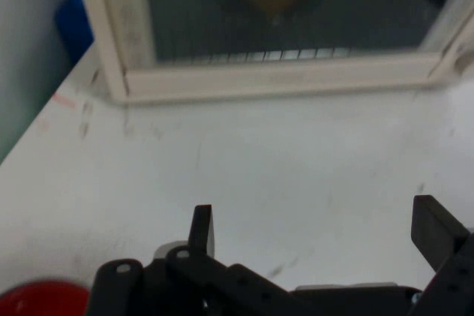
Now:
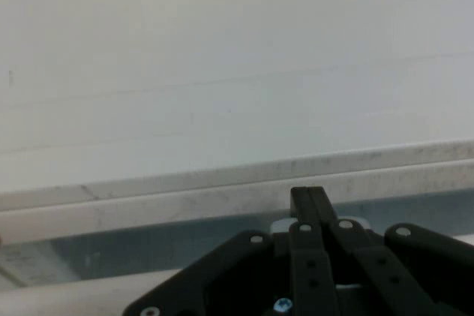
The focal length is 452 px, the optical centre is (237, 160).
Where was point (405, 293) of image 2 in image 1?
on the gripper
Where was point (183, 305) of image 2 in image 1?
on the gripper
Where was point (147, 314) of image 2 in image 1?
on the gripper
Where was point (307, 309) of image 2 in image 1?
on the gripper
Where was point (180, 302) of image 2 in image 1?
on the gripper
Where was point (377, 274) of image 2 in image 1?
on the gripper
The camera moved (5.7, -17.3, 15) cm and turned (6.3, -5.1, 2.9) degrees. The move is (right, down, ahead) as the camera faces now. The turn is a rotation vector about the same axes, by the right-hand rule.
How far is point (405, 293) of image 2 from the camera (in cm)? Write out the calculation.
Match in image 1: it moves with the camera, so can't triangulate
Estimated depth ~ 10.4 cm
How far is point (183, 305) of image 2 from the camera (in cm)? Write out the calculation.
Match in image 1: it moves with the camera, so can't triangulate
Estimated depth ~ 10.9 cm
